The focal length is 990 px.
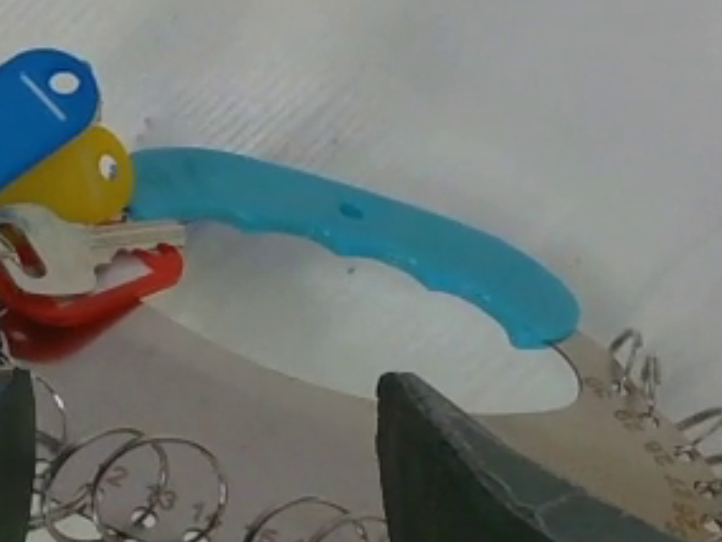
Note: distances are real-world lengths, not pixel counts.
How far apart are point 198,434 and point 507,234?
0.434ft

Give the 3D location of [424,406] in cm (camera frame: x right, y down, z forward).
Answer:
(0.8, 1.7, 12.8)

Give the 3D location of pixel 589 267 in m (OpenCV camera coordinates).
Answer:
(0.060, -0.001, 0.277)

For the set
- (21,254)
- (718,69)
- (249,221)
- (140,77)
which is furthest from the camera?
(140,77)

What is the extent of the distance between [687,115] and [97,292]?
16.8cm

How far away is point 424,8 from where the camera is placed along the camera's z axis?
0.28 m

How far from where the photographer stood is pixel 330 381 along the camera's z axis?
0.934 feet

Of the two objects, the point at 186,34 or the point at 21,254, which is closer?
the point at 21,254

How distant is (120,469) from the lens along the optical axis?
164 mm

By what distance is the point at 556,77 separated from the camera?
0.917 feet

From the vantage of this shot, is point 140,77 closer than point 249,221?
No

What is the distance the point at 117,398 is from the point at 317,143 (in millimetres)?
131

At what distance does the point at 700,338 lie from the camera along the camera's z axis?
27.3cm

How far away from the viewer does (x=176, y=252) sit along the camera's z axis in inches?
7.94

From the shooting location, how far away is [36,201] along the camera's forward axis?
0.19 metres

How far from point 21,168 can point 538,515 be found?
0.434 feet

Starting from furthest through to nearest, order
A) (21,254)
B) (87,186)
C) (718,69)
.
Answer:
(718,69), (87,186), (21,254)

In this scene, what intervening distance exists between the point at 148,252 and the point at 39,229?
2.3 cm

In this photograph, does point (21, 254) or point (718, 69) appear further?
point (718, 69)

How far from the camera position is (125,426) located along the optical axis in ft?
0.56

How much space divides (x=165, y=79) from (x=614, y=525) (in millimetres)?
231

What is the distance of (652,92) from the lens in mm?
276

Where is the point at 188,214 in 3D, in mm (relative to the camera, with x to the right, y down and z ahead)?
(-41, -14, 232)
